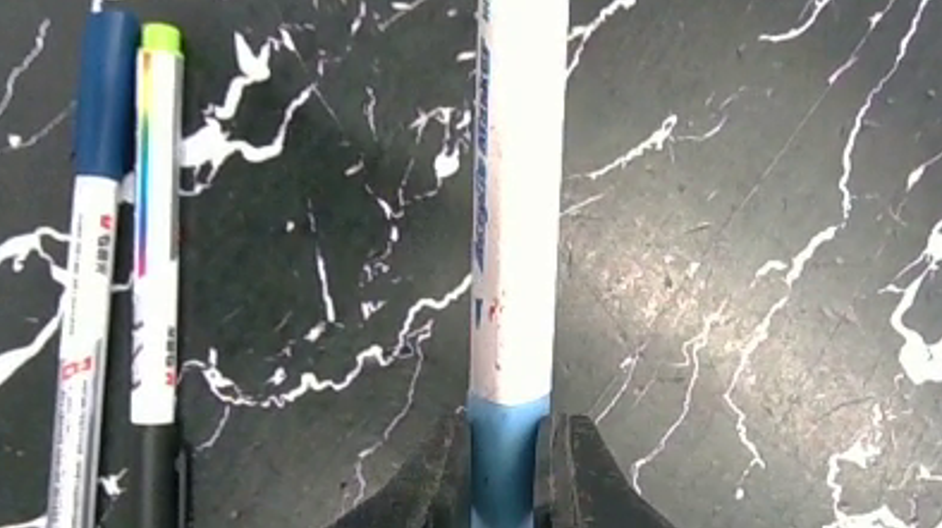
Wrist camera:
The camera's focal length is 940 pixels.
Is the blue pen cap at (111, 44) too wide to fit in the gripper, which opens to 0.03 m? No
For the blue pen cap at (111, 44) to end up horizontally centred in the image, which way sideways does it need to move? right
